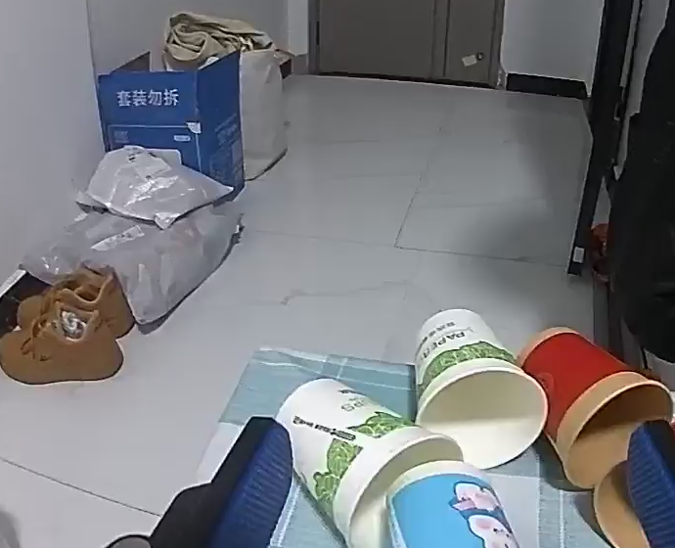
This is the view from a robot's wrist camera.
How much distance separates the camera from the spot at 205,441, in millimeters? 875 mm
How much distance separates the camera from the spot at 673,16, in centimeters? 51.9 cm
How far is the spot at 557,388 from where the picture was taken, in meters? 0.295 m
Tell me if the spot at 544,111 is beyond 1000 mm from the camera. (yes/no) yes
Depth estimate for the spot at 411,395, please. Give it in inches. 13.8 in
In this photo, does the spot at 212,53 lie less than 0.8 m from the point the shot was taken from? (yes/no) no
